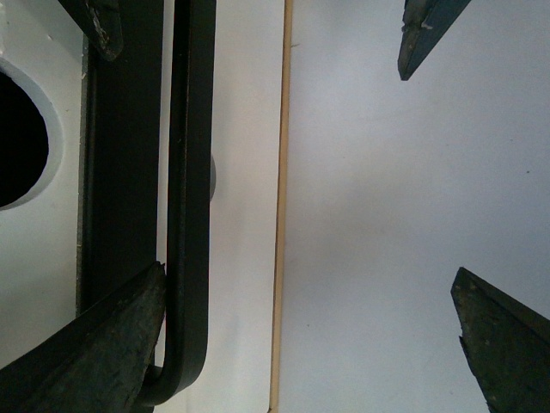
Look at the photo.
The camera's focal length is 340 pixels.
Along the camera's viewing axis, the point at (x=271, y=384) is 24.9 cm out.
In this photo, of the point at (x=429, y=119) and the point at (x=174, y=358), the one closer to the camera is the point at (x=174, y=358).
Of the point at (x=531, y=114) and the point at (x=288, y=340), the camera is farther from the point at (x=288, y=340).
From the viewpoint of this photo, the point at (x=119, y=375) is 7.8 cm away.
